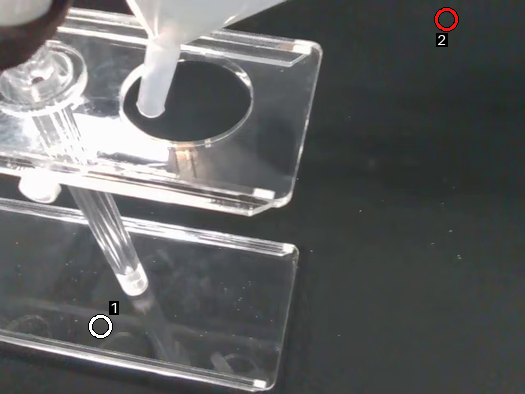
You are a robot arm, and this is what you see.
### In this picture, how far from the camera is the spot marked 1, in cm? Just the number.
31.1

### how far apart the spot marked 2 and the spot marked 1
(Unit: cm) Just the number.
41.5

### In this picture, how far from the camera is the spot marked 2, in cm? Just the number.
48.9

